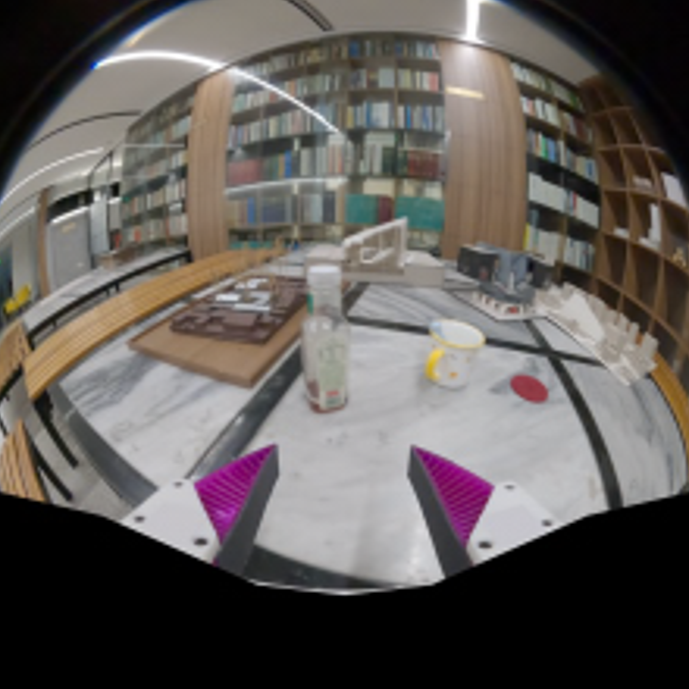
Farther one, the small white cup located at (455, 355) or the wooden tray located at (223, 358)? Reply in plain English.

Comparing how far the small white cup located at (455, 355) and the wooden tray located at (223, 358) are from the camera, the farther is the wooden tray.

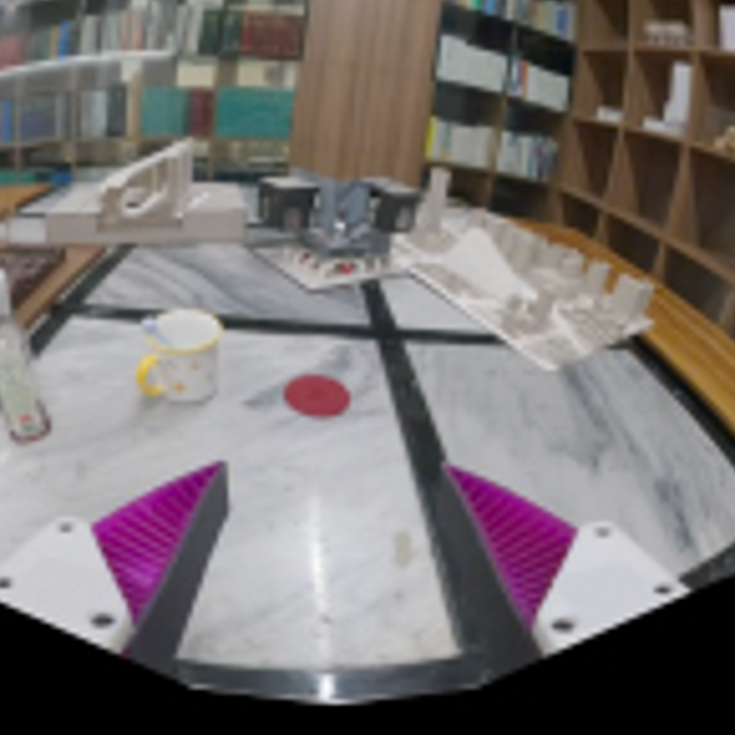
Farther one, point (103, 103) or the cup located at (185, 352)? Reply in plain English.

Comparing how far point (103, 103) and the cup located at (185, 352) are from the camera, the farther is point (103, 103).

